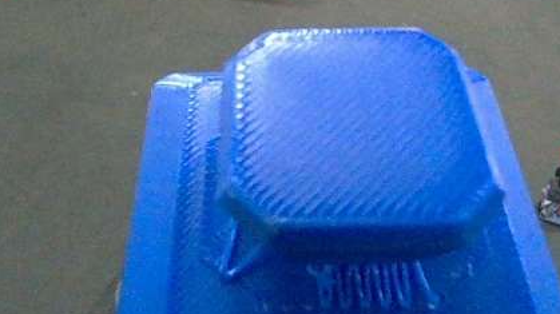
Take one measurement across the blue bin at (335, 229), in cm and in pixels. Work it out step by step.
Physical span ~ 5.4 cm
Edge pixels: (131, 229), (539, 229)
Span in the image = 539 - 131 = 408 px
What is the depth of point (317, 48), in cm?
7.3
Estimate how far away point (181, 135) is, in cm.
7.5
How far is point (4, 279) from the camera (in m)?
0.42
